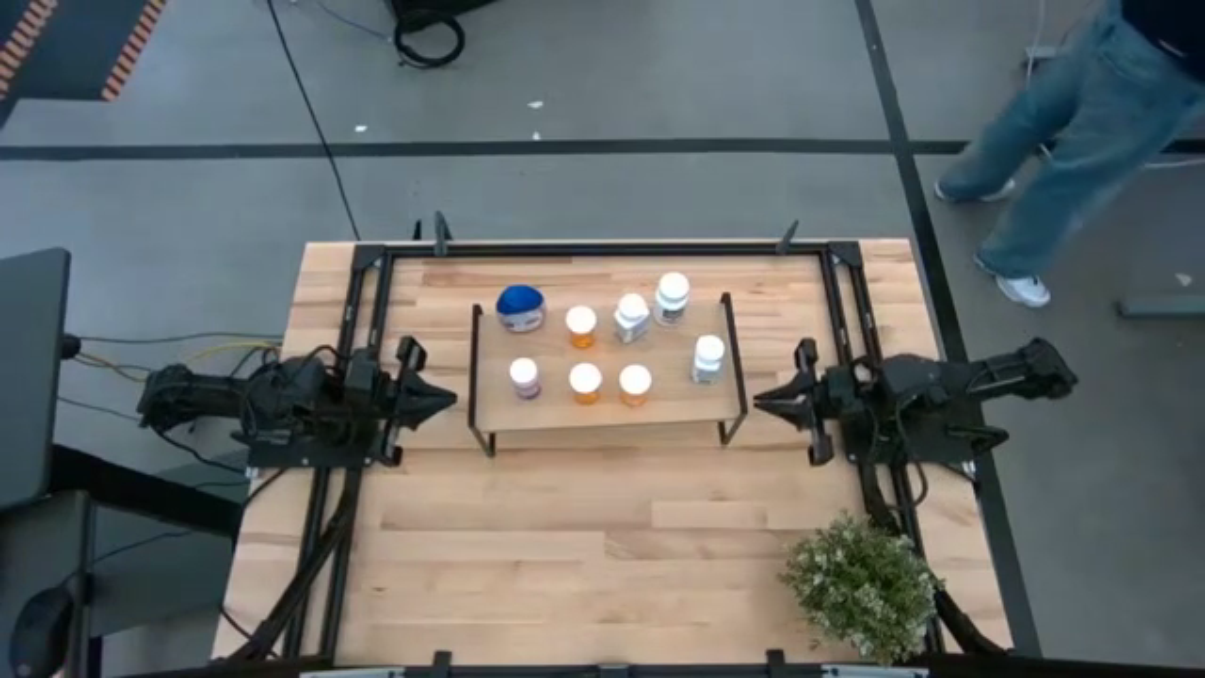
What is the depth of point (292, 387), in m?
0.762
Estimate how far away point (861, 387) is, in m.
0.849
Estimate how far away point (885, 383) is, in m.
0.790
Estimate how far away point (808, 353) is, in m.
0.870
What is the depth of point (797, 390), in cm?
86.9
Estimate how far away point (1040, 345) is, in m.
0.883
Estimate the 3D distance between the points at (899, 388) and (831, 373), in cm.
8.4
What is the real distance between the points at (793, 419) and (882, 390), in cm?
12.9
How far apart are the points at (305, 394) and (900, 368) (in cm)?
77.2
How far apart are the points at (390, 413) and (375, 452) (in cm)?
5.9
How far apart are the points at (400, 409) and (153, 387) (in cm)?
43.4
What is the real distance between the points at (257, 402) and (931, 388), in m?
0.957
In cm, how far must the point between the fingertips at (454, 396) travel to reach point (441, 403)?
2.0
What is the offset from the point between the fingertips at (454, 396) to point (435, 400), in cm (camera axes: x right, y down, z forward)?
-2.4, 0.4, -0.7
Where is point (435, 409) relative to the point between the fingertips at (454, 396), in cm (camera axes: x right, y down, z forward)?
-2.7, 1.8, 0.3
